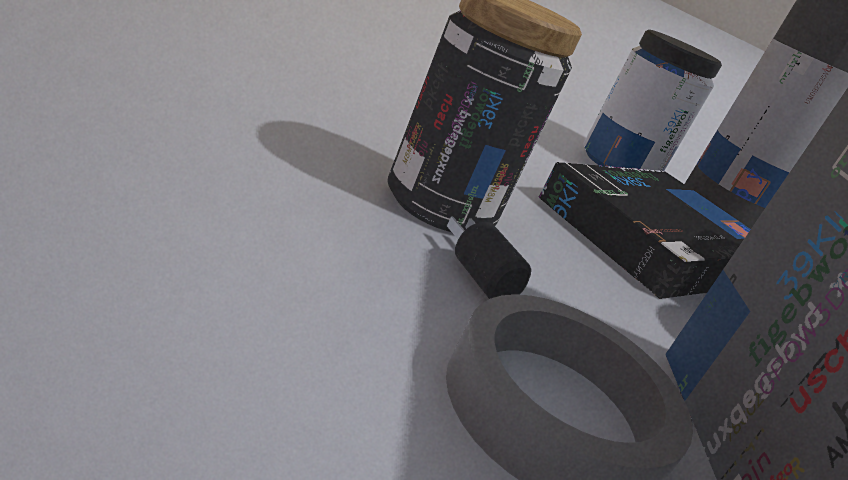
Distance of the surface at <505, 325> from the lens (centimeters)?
30 centimetres.

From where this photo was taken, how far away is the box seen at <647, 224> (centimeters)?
44 centimetres.

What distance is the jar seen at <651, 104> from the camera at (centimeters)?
59 centimetres.

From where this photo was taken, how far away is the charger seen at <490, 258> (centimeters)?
34 centimetres.

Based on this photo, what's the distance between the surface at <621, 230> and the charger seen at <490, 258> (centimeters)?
14 centimetres.

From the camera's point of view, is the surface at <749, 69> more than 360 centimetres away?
No.

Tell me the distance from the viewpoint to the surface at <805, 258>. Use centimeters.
29 centimetres.

